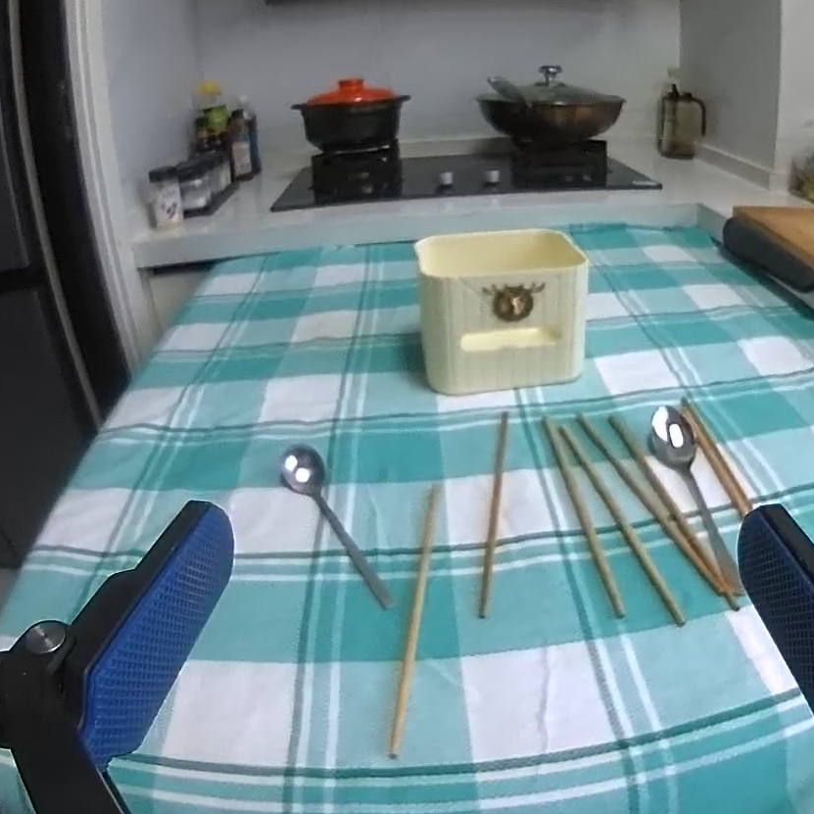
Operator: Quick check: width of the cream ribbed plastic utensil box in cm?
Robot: 15.2
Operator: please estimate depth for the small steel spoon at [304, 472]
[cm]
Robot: 45.3
